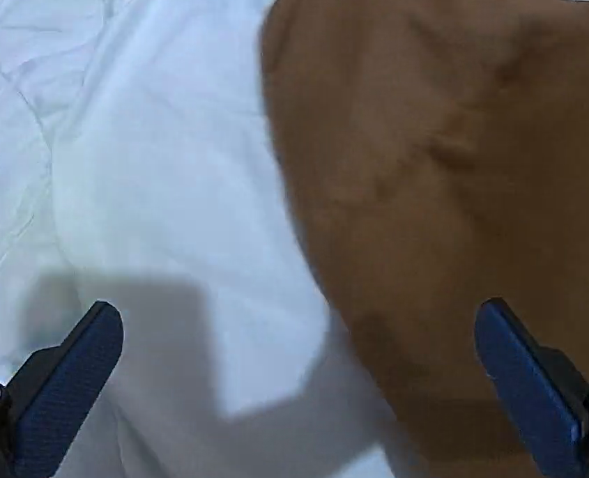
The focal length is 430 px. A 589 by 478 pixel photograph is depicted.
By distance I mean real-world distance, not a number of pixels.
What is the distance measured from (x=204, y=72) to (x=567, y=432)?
26.9cm

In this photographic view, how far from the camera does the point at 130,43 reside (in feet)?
0.900

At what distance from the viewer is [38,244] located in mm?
236

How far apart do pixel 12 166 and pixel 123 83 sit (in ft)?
0.328

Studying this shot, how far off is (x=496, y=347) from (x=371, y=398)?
114 millimetres

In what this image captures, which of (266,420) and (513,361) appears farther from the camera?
(266,420)

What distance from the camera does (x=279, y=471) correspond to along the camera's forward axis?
0.636 ft

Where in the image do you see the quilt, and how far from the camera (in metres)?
(52,88), 0.269 metres

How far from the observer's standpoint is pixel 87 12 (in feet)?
0.947

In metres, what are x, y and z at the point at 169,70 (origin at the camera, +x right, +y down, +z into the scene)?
(-0.085, -0.111, 0.265)

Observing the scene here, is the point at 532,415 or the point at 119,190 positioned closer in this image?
the point at 532,415

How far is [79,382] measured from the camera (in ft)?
0.294

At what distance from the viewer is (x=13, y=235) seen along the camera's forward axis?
0.238 metres

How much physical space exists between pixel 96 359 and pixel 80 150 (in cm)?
19.7

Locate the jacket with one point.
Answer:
(505, 173)

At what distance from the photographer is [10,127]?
0.863 ft

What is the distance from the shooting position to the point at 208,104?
255mm

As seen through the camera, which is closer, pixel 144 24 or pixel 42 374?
pixel 42 374

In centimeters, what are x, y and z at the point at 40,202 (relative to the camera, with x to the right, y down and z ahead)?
(-16.3, -1.9, 24.4)
